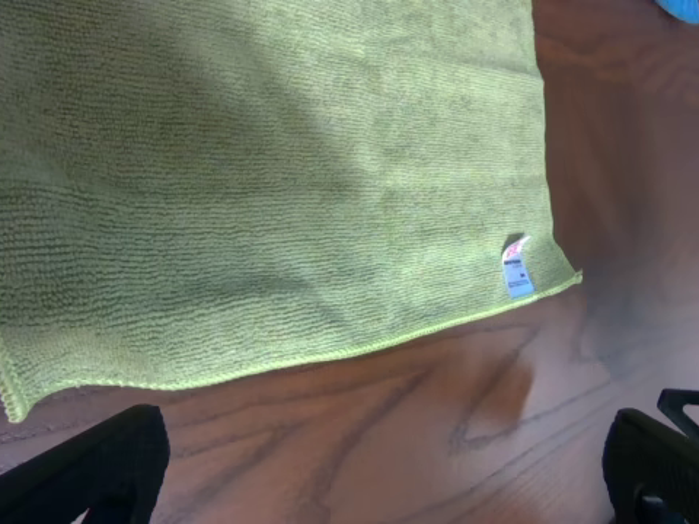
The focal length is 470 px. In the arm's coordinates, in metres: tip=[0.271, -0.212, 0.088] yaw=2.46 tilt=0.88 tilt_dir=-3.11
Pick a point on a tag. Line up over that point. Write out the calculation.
Tag: at (520, 288)
Where the gripper would land: (209, 375)
Gap right in the image ≈ 0.192 m
Gap up in the image ≈ 0.032 m
Image right, in the arm's axes = (cos(yaw), sin(yaw)) = (cos(2.46), sin(2.46)) = (-0.777, 0.630)
Image up, in the arm's axes = (-sin(yaw), cos(yaw)) = (-0.630, -0.777)
Move = gap right × image right + gap up × image up = 0.192 × (-0.777, 0.630) + 0.032 × (-0.630, -0.777) = (-0.169, 0.096) m
Target = tip + move = (0.271, -0.212) + (-0.169, 0.096) = (0.102, -0.116) m
Length of the move = √((-0.169)² + 0.096²) = 0.194 m
Lined up before moving (within 0.02 m)? 0.194 ≥ 0.02, so no
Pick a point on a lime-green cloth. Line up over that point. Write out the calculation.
Lime-green cloth: at (252, 166)
Where the gripper would land: (209, 375)
Gap right in the image ≈ 0.019 m
Gap up in the image ≈ 0.076 m
Image right, in the arm's axes = (cos(yaw), sin(yaw)) = (cos(2.46), sin(2.46)) = (-0.777, 0.630)
Image up, in the arm's axes = (-sin(yaw), cos(yaw)) = (-0.630, -0.777)
Move = gap right × image right + gap up × image up = 0.019 × (-0.777, 0.630) + 0.076 × (-0.630, -0.777) = (-0.063, -0.047) m
Target = tip + move = (0.271, -0.212) + (-0.063, -0.047) = (0.208, -0.259) m
Length of the move = √((-0.063)² + (-0.047)²) = 0.079 m
Lined up before moving (within 0.02 m)? 0.079 ≥ 0.02, so no
